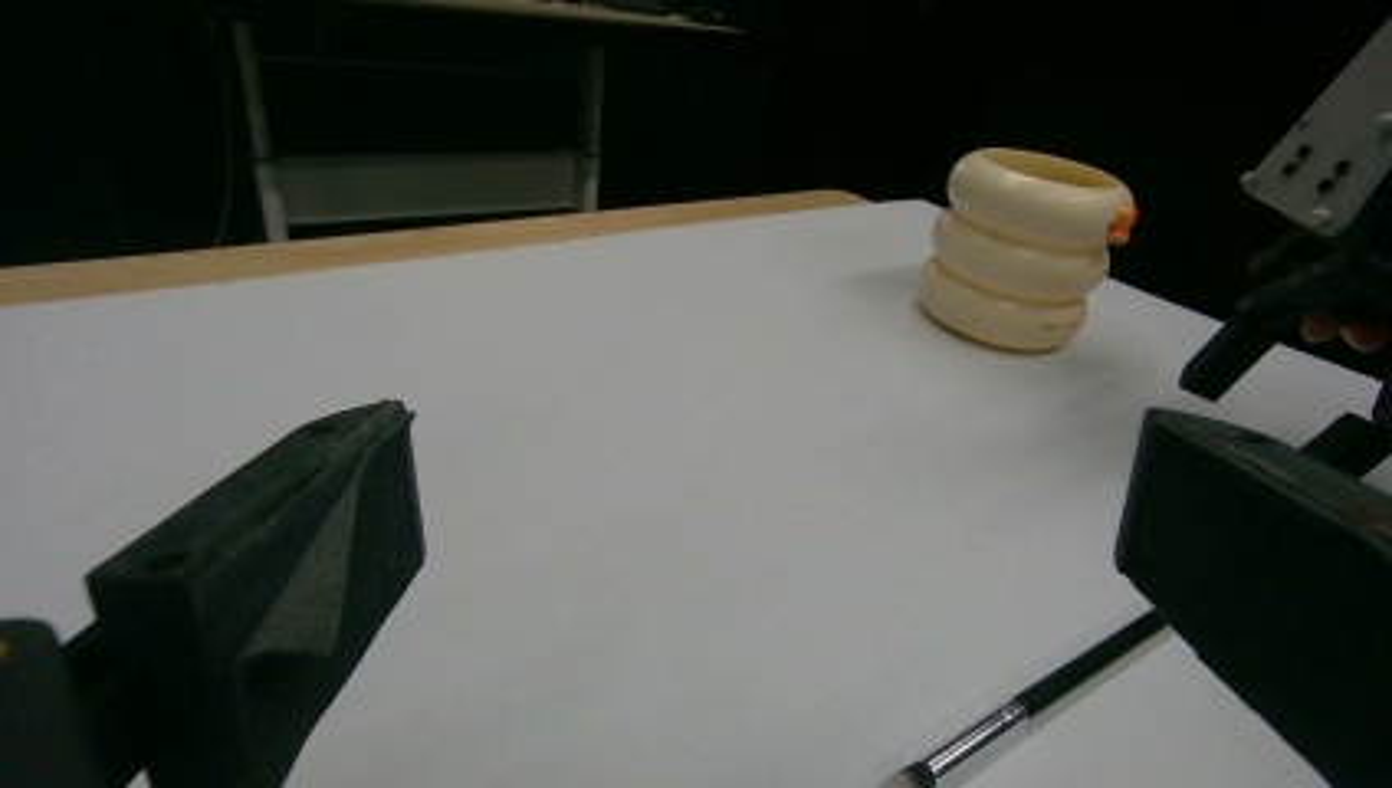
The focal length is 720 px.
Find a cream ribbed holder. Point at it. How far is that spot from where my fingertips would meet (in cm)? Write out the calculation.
Where the fingertips would meet: at (757, 442), depth ~ 11.4 cm
Cream ribbed holder: at (1032, 221), depth ~ 38.3 cm
Ahead = object depth - fingertip depth = 38.3 - 11.4 = 26.9 cm
Right of the fingertips ~ 17.1 cm
Down from the fingertips ~ -10.1 cm
Distance = sqrt(ahead**2 + right**2 + down**2) = sqrt(26.9**2 + 17.1**2 + (-10.1)**2) = 33.4 cm
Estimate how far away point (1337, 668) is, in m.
0.063
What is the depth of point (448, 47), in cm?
155.7
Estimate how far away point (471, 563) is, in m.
0.234
